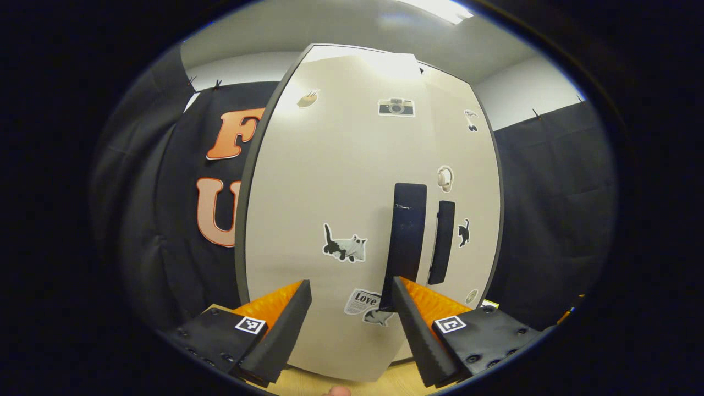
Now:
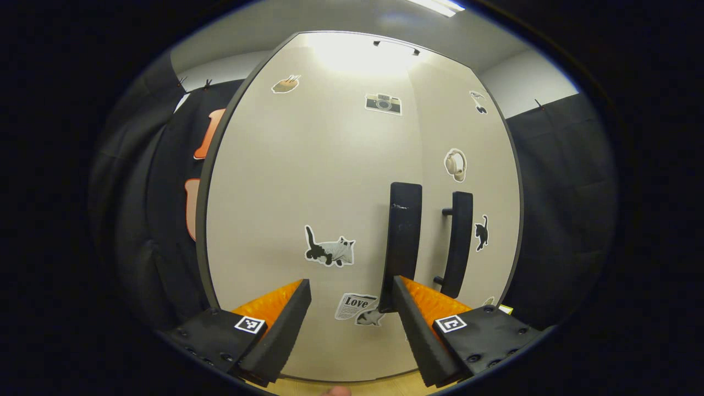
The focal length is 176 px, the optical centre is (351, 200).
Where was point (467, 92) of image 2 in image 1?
[462, 111]
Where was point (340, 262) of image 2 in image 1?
[352, 258]
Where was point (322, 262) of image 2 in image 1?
[337, 257]
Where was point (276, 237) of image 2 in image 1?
[307, 235]
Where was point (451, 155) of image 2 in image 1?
[441, 171]
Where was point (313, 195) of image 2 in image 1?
[336, 204]
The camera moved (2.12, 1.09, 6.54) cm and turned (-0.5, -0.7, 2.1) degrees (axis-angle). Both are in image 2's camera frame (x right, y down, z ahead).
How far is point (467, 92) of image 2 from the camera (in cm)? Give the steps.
Match in image 1: (462, 111)
Lens distortion: too large to triangulate
Depth by eye ≈ 23.9 cm
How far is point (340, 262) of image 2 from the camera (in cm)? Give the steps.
Match in image 1: (352, 258)
Lens distortion: too large to triangulate
Depth by eye ≈ 17.3 cm
